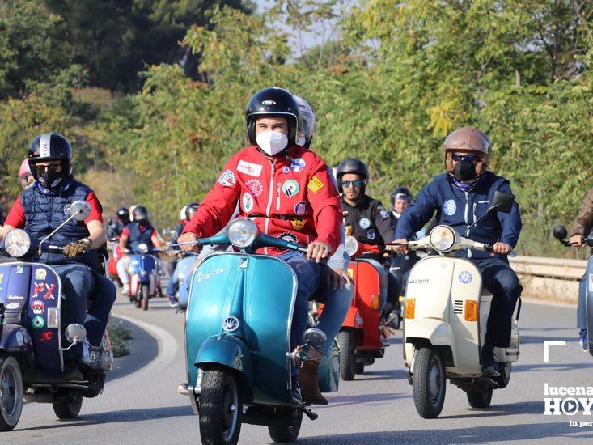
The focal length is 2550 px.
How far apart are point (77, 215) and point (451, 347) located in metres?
2.71

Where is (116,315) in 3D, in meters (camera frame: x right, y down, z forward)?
(-2.92, 1.51, 41.26)

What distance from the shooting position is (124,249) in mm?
47099

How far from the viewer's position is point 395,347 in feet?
95.4

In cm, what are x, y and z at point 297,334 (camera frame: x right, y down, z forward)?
(0, 61, 1395)

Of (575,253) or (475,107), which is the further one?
(475,107)

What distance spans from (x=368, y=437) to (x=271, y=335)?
2.30 m

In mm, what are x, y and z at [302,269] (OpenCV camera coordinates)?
(32, 263, 14212)

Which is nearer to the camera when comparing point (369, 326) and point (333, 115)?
point (369, 326)

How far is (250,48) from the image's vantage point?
3115 inches

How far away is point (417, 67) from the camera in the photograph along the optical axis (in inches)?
2330

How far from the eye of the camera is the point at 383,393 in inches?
815

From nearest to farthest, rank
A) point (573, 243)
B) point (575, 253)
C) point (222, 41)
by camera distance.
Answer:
point (573, 243), point (575, 253), point (222, 41)

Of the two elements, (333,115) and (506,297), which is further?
(333,115)

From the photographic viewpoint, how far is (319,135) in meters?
67.3

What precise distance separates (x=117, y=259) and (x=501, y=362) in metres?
33.9

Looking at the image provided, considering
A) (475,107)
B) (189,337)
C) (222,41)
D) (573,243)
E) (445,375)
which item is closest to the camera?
(189,337)

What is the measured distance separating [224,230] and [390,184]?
4543 centimetres

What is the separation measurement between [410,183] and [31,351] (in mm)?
43292

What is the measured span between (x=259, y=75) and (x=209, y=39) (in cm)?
256

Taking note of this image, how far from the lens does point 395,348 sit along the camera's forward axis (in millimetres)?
28886

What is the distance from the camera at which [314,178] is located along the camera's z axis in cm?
1470

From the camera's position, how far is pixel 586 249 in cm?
4799
